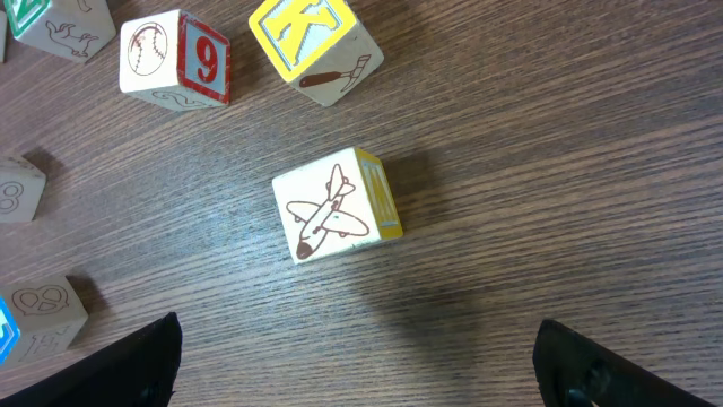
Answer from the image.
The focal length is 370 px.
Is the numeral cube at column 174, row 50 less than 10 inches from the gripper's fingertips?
Yes
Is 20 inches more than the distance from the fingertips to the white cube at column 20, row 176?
Yes
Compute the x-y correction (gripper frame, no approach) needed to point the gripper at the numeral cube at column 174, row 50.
2.8 inches left, 2.6 inches up
